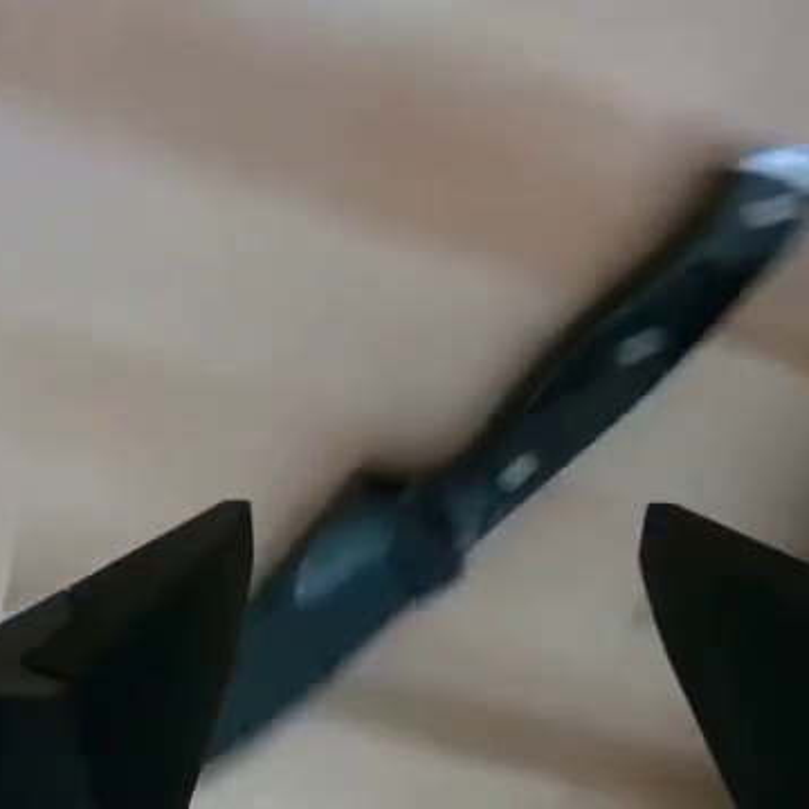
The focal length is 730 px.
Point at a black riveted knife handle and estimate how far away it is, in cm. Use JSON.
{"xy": [637, 333], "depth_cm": 15.1}
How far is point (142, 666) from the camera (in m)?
0.070
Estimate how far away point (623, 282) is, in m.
0.158
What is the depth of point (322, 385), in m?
0.168
